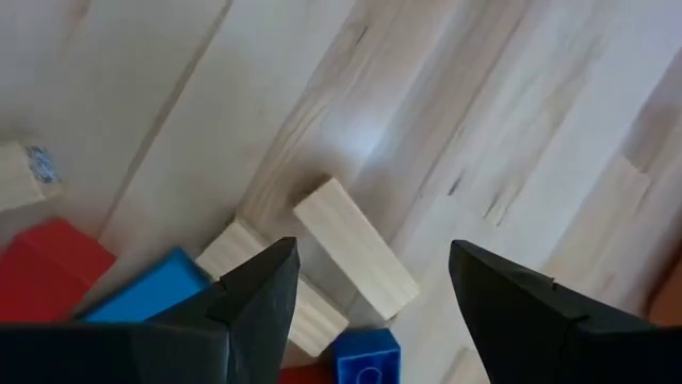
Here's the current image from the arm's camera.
How far is the red block near [48, 261] from the end effector fingertips?
about 12.3 centimetres

which direction should the robot hand go, and how much, to face the blue block near [155, 290] straight on
left by 9.0 centimetres and down by 3.4 centimetres

Is the blue block near [155, 290] beyond where the jaws end up after a 5 centimetres advance along their pointing direction?
no

